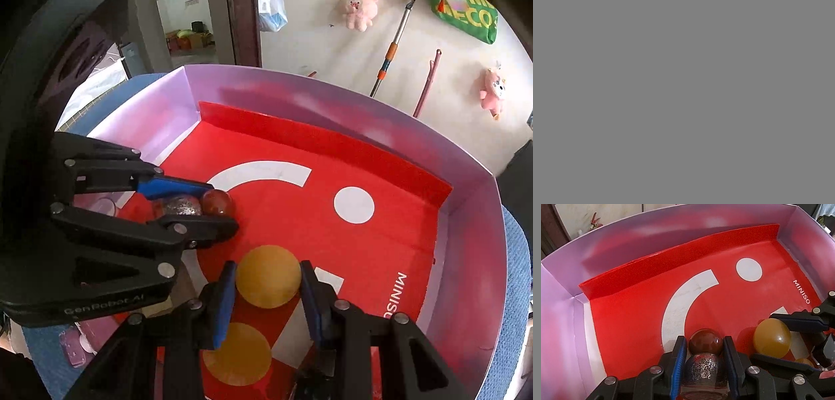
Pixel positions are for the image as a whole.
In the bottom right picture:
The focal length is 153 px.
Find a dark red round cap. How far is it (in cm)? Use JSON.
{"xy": [705, 344], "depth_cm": 10.6}
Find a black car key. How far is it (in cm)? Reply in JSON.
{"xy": [828, 352], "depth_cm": 11.2}
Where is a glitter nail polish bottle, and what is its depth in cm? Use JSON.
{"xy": [704, 371], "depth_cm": 8.7}
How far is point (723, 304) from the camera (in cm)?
14.9
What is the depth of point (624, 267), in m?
0.125
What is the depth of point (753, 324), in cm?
14.2
